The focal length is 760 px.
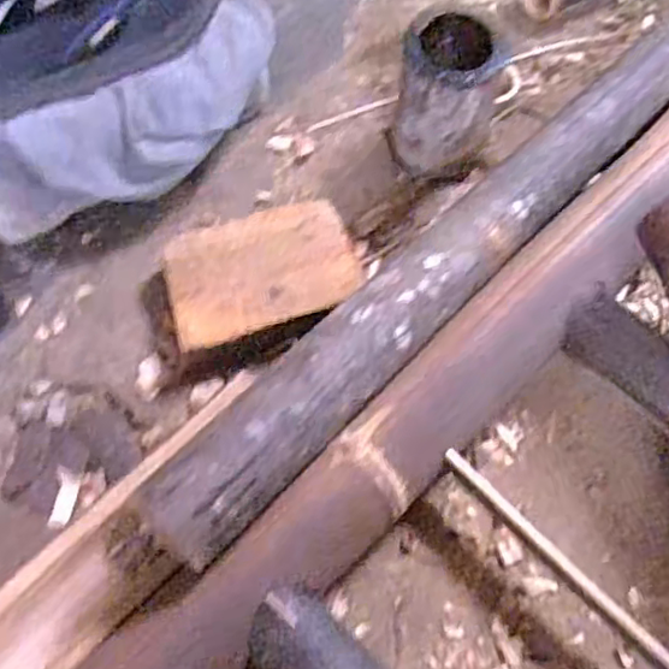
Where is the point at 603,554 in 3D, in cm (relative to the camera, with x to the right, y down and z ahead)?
(21.4, 17.5, 60.2)

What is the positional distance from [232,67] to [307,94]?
0.387 feet

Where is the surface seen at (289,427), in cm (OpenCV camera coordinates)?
(-3.0, 6.2, 50.4)

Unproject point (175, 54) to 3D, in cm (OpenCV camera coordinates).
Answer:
(-14.2, -24.9, 67.7)

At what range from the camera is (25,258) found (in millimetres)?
686

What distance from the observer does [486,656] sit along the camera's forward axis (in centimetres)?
56.1

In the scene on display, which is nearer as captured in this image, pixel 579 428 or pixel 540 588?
pixel 540 588

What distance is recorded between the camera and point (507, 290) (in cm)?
61.3

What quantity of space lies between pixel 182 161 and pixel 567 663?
0.52 meters

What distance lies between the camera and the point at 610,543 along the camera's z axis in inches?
23.91

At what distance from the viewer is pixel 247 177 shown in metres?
0.76

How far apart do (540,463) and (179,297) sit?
335 mm

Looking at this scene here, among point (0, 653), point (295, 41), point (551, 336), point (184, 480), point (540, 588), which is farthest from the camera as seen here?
point (295, 41)

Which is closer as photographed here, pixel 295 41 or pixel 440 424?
pixel 440 424

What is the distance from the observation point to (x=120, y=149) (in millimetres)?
652

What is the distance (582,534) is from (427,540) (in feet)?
0.42

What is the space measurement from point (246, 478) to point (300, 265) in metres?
0.22

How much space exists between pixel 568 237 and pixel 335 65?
1.121ft

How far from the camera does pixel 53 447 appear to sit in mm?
632

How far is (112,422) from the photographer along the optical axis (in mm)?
644

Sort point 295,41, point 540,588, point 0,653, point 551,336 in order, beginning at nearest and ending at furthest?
point 0,653, point 540,588, point 551,336, point 295,41

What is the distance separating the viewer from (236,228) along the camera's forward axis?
26.62 inches
